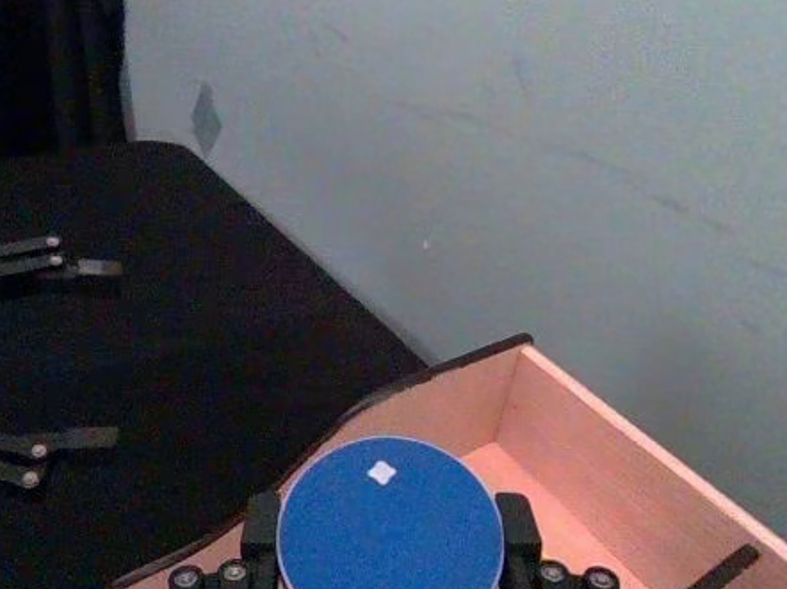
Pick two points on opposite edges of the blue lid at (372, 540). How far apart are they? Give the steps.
Real span ≈ 4.6 cm
Opposite edges: (278, 540), (501, 540)
Apparent span = 501 - 278 = 223 px
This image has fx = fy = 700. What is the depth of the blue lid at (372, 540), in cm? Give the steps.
Depth = focal length × real span / apparent span = 700 × 4.6 / 223 = 14.4 cm
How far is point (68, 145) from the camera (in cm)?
84.6
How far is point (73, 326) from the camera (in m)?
0.485
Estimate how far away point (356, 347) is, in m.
0.498
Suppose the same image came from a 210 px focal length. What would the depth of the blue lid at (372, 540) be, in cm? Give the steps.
Depth = focal length × real span / apparent span = 210 × 4.6 / 223 = 4.3 cm
